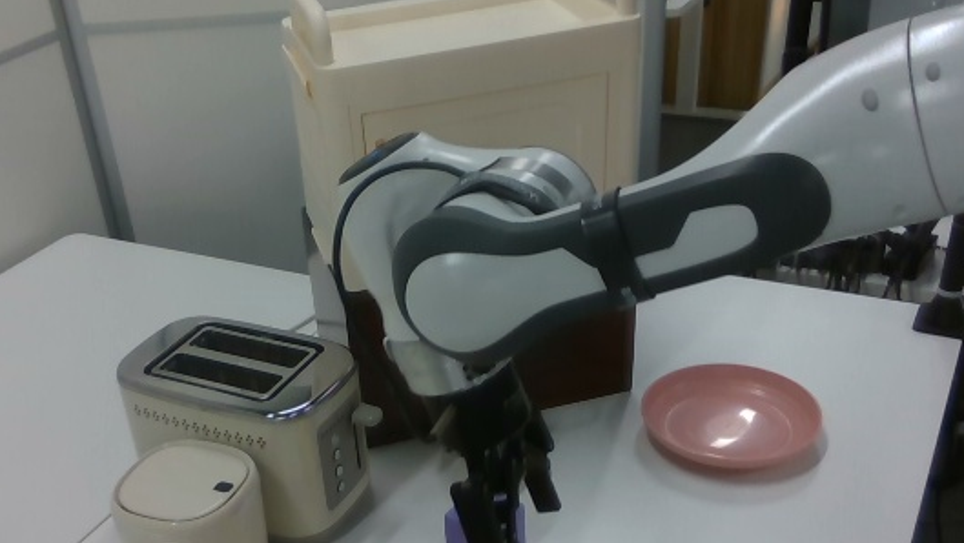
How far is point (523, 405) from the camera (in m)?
0.845
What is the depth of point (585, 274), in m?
0.636
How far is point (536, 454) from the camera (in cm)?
90.0
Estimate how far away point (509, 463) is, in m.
0.856
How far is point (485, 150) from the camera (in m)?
0.760
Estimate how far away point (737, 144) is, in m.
0.603
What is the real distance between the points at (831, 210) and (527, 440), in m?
0.344
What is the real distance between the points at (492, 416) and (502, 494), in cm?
7.4
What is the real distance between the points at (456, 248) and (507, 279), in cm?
3.6
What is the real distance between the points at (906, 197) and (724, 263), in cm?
9.9
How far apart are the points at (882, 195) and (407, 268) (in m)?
0.268
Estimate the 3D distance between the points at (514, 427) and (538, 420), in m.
0.095
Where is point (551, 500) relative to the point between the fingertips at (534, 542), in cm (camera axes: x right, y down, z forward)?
1.8, -3.1, 2.8
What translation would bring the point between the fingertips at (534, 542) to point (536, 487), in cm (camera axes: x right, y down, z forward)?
0.5, -4.2, 2.7
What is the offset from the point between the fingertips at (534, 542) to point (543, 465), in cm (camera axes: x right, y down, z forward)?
0.9, -6.2, 0.9
